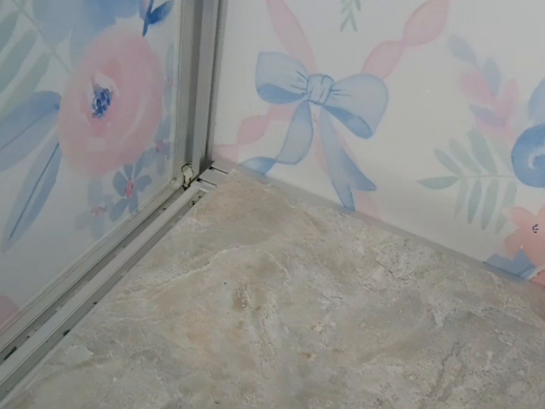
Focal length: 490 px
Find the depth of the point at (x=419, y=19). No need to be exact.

Approximately 47 centimeters.

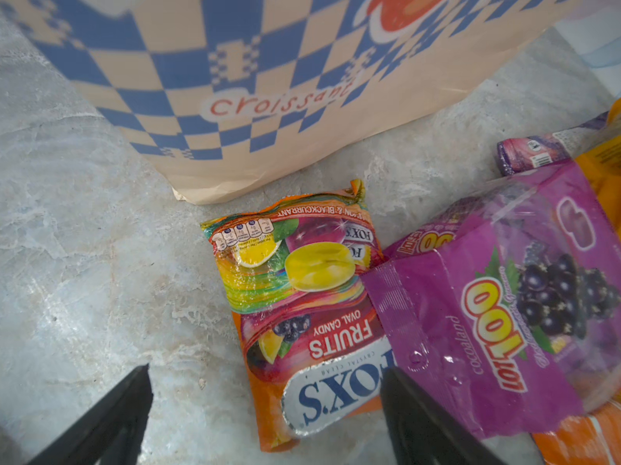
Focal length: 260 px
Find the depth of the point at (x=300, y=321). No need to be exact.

Approximately 17 centimeters.

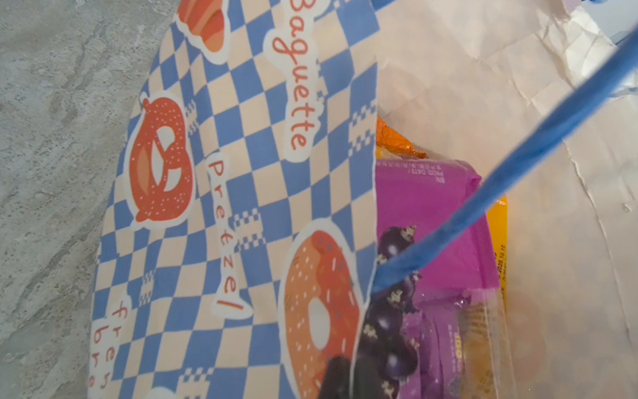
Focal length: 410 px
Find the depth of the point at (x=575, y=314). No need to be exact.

Approximately 25 centimeters.

